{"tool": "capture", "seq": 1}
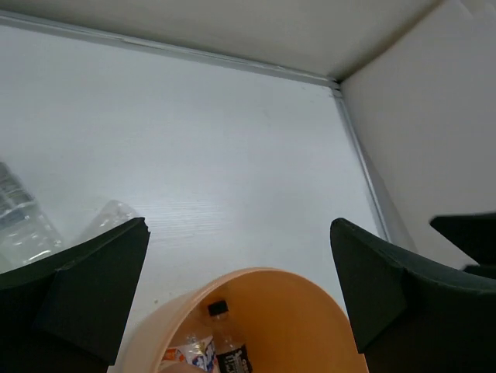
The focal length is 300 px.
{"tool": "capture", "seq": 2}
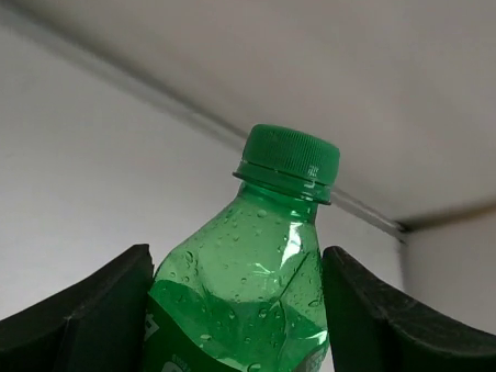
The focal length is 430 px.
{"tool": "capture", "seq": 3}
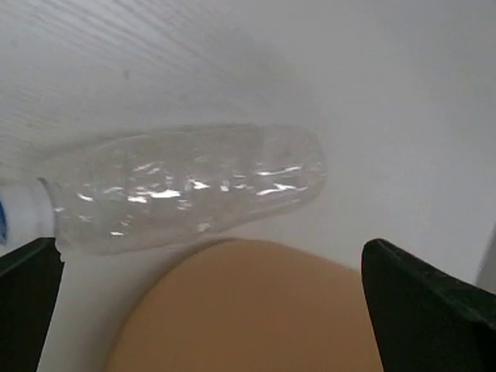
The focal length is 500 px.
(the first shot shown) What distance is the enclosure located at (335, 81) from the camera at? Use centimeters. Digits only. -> 92.7
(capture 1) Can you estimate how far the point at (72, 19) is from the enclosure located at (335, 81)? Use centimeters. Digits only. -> 69.7
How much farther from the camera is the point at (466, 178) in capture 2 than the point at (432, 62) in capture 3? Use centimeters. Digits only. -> 31.2
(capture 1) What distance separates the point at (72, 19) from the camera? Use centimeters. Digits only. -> 57.5
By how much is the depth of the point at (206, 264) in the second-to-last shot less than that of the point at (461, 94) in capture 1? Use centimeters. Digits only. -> 56.7
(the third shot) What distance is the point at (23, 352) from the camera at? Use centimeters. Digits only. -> 12.1
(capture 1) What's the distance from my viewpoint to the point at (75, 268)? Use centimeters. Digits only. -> 8.9
